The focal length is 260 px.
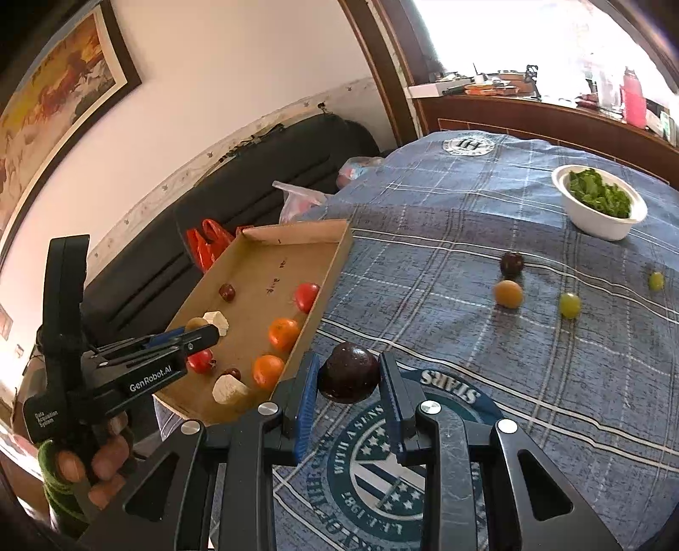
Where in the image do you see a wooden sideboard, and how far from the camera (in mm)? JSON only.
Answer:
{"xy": [530, 114], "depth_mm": 504}

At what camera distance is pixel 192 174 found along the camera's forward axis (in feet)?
3.589

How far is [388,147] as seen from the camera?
1411 mm

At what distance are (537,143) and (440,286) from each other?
0.483 meters

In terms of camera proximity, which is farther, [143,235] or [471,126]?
[143,235]

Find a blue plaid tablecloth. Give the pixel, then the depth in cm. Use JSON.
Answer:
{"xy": [467, 237], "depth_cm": 29.6}

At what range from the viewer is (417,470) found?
0.150m

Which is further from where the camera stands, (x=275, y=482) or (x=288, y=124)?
(x=288, y=124)

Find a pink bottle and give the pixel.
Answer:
[634, 101]

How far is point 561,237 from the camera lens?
225mm

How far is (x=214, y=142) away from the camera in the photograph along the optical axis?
1.080m

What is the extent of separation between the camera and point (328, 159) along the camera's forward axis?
1155 mm

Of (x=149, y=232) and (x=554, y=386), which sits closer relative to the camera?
(x=554, y=386)

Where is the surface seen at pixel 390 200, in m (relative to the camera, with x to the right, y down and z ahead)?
(0.074, -0.153, 0.418)

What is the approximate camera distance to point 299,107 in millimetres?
1174

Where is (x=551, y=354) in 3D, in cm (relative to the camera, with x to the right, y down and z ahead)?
(17.1, 5.3, 16.5)

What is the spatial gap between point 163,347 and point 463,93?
112.2 centimetres

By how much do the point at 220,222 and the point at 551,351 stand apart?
3.950 ft

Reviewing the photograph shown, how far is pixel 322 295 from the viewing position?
27.6cm

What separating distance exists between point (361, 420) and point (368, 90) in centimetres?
172.2
